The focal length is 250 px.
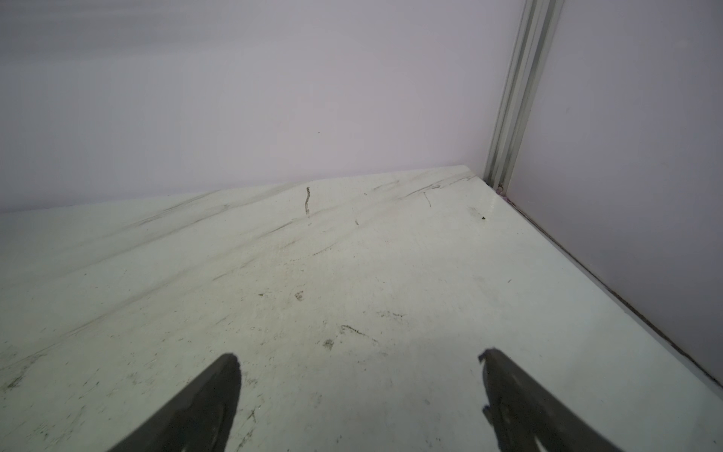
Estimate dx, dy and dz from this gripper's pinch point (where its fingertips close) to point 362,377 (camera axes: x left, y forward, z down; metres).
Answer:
(-0.003, 0.087, 0.055)

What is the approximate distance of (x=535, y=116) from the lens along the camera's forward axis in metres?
0.365

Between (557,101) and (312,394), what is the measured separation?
41.8 centimetres

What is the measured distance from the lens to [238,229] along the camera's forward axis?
0.322 meters

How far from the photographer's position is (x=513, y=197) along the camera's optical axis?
42.0 centimetres

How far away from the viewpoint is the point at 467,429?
0.157m

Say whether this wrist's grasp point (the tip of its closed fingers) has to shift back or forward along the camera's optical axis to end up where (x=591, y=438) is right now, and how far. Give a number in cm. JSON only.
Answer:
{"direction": "back", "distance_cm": 3.8}

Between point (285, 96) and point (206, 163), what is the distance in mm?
154

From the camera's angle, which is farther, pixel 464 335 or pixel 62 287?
pixel 62 287

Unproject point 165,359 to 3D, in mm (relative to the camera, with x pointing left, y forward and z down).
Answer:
(148, 196, 100)

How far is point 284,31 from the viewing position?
0.316m

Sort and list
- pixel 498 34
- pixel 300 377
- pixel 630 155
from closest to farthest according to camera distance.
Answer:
pixel 300 377 → pixel 630 155 → pixel 498 34

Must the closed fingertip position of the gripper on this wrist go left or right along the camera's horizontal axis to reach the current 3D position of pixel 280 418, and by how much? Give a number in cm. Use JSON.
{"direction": "left", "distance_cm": 5.0}

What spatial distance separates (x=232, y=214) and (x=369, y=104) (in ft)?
0.799

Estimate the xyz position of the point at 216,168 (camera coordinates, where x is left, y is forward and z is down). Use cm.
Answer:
(21.5, 38.8, -7.5)

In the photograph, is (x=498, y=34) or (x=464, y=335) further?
(x=498, y=34)

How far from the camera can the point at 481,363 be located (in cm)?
18.8

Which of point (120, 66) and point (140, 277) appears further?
point (120, 66)

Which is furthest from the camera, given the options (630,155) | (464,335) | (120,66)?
(120,66)

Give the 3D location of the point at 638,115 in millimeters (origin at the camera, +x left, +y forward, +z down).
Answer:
(-273, 245, -94)

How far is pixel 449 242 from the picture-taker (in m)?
0.293

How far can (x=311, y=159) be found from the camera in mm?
403

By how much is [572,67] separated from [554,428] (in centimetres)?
39.1

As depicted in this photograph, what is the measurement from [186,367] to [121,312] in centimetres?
9.7

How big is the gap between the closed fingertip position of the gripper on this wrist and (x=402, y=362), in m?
0.111

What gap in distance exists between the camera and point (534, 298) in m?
0.230

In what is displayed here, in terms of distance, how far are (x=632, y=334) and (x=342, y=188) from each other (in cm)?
33.6
